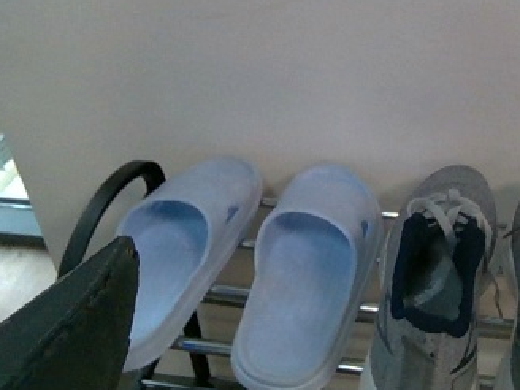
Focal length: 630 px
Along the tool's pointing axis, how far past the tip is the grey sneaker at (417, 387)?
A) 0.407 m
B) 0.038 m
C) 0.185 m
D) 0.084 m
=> C
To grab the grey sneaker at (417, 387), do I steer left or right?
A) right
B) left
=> A
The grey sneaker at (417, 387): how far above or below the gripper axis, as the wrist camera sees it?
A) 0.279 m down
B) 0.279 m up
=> A
